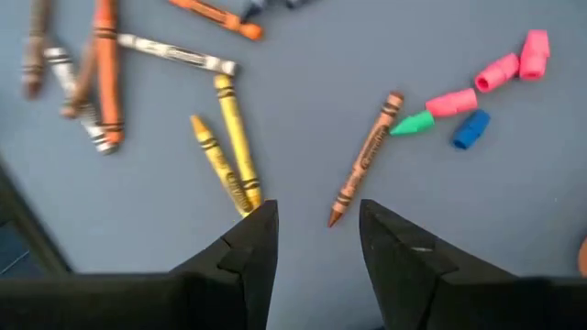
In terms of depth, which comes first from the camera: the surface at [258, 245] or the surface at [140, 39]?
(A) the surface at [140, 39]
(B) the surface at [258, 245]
B
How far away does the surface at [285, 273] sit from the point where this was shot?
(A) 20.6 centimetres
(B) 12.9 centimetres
A
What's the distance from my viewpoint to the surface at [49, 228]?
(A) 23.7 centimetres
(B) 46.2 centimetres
A
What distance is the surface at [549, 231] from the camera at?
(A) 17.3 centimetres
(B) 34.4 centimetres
A
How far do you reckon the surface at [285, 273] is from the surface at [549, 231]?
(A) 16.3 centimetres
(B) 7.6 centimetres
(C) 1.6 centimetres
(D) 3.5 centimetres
A
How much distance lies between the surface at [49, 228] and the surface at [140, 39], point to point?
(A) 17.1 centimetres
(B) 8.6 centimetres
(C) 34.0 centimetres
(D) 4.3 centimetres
A
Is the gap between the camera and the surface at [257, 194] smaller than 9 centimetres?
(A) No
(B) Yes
A
